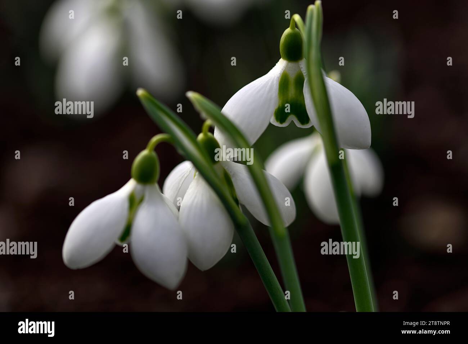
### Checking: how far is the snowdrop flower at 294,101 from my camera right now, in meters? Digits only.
0.179

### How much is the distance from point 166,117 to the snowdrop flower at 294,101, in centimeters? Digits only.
3.0

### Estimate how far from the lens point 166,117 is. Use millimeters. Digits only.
167

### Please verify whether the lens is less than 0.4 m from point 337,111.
Yes

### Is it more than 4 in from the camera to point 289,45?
Yes

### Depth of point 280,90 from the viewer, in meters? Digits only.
0.179

